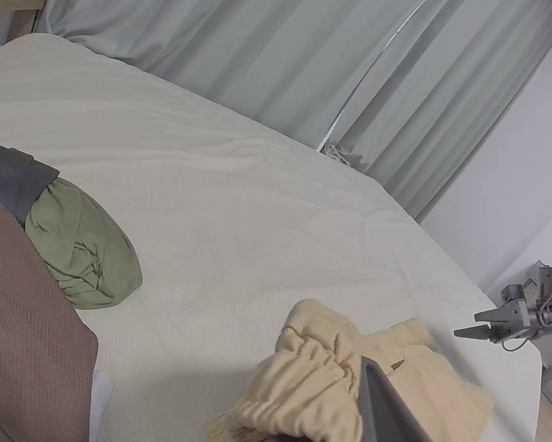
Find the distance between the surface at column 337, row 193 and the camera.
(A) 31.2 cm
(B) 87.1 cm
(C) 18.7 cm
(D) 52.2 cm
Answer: (B) 87.1 cm
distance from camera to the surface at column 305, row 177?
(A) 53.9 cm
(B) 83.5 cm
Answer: (B) 83.5 cm
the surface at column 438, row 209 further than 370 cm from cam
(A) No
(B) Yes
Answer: (A) No
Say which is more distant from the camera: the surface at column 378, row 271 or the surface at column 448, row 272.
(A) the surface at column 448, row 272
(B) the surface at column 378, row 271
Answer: (A) the surface at column 448, row 272
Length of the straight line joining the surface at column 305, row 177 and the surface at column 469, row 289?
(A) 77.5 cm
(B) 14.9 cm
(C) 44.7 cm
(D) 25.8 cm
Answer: (A) 77.5 cm
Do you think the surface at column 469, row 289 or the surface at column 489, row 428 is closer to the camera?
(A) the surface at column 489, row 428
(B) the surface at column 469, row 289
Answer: (A) the surface at column 489, row 428
